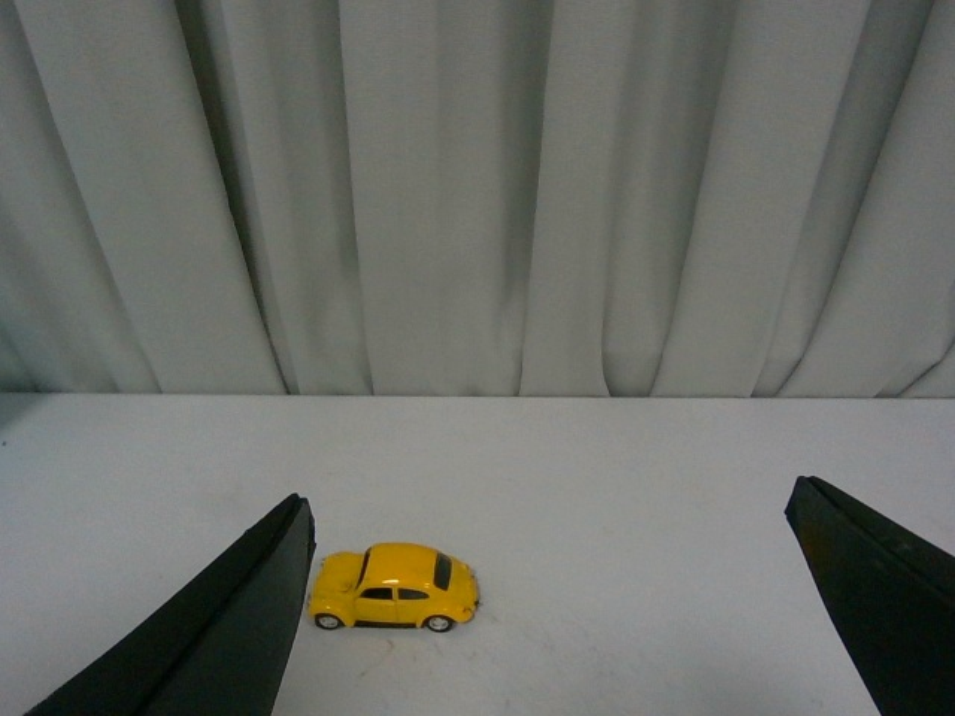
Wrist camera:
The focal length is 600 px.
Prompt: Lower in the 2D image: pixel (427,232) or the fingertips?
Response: The fingertips

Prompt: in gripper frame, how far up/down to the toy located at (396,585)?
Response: 8.9 inches down

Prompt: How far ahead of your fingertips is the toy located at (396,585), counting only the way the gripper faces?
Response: ~6.6 inches

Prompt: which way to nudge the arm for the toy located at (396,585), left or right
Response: Left

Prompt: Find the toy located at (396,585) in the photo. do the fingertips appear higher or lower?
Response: Higher

